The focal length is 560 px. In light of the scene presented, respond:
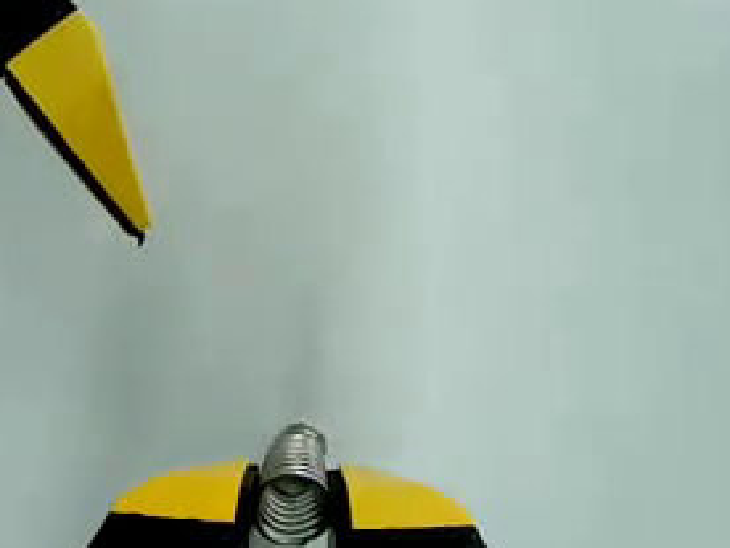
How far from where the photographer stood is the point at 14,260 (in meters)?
0.193

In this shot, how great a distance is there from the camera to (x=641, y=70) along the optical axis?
237 millimetres

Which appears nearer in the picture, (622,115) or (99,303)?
(99,303)

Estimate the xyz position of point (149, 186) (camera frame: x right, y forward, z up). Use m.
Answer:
(-0.083, 0.204, 0.033)

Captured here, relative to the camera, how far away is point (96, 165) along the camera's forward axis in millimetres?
104

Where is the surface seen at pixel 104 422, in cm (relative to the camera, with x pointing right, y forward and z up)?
(-9.3, 18.5, -5.7)

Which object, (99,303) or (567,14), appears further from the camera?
(567,14)

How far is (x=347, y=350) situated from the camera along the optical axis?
199 mm

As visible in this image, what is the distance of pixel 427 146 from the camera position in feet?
0.714

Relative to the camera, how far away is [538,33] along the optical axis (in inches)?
9.26

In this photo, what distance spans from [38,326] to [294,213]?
0.360 ft

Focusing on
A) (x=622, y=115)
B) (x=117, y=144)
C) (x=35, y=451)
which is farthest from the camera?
(x=622, y=115)

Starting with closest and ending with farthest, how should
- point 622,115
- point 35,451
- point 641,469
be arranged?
point 35,451 → point 641,469 → point 622,115

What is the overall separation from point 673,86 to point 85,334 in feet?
0.937

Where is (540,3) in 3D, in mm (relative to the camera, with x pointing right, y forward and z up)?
(89, 239, 126)

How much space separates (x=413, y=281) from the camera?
8.13 inches

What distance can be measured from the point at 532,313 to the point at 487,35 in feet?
0.403

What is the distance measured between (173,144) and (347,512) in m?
0.166

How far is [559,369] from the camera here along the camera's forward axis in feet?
0.672

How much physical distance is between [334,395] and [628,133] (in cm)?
16.9

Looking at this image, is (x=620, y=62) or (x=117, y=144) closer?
(x=117, y=144)

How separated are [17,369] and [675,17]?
0.356 m

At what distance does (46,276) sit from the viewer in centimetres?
19.3
